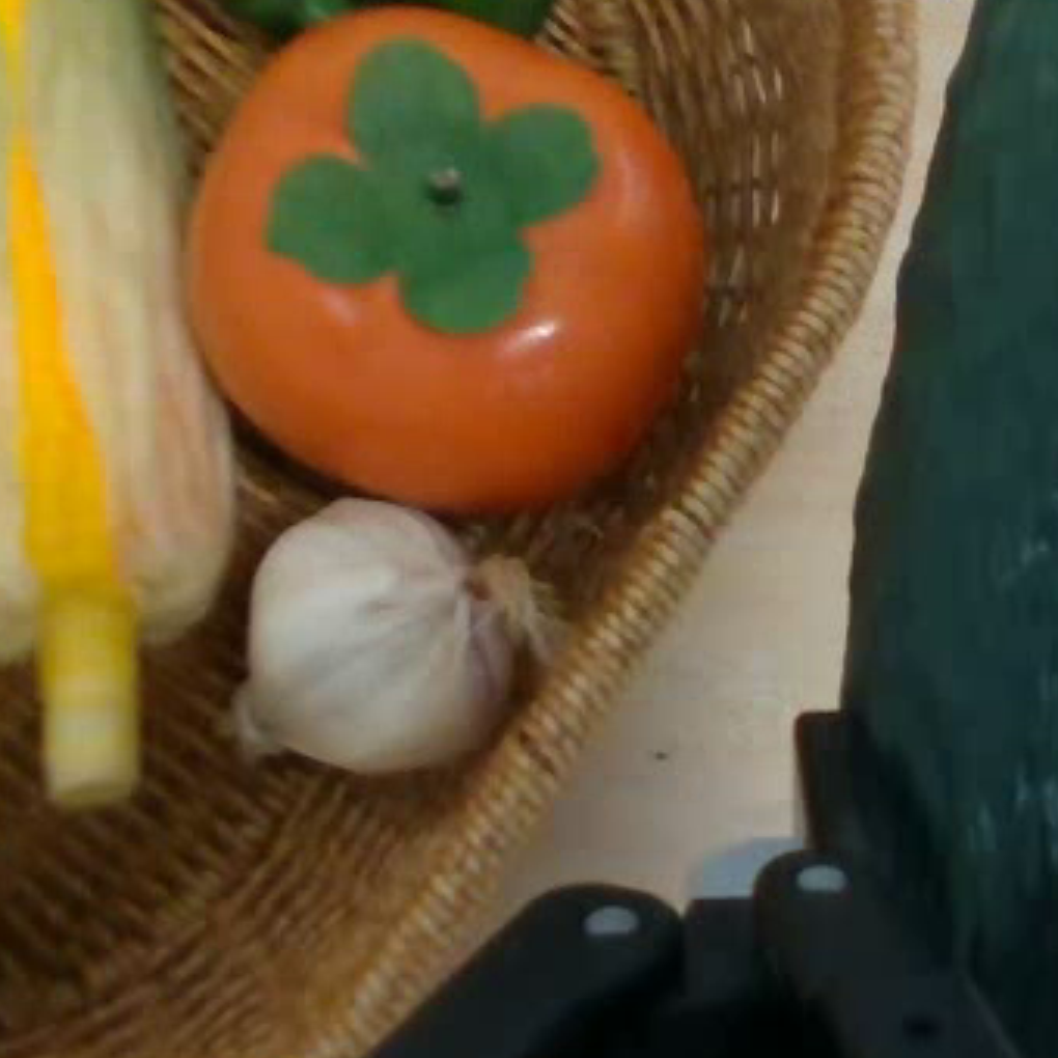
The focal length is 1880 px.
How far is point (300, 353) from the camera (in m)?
0.310
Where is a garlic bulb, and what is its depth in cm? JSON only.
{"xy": [365, 636], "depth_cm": 31.1}
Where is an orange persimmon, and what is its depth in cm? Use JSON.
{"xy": [440, 262], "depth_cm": 30.8}
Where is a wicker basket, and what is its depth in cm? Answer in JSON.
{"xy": [767, 166], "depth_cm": 36.9}
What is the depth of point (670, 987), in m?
0.143
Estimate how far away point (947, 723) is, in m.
0.178
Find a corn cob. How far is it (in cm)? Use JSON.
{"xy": [35, 322], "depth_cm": 32.0}
